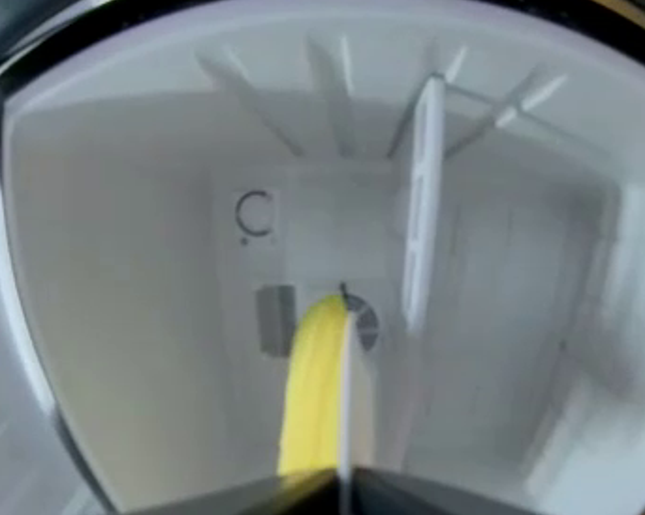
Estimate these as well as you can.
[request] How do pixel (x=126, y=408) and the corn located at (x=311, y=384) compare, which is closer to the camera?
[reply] the corn located at (x=311, y=384)
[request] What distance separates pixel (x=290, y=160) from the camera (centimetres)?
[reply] 27.2 cm
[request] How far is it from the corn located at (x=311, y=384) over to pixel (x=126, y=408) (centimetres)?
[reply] 13.9 cm
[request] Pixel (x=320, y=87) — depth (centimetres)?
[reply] 11.9 cm
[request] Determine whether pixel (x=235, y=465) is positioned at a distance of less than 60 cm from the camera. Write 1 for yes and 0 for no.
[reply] 1
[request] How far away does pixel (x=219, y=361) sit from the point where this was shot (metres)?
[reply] 0.290 m
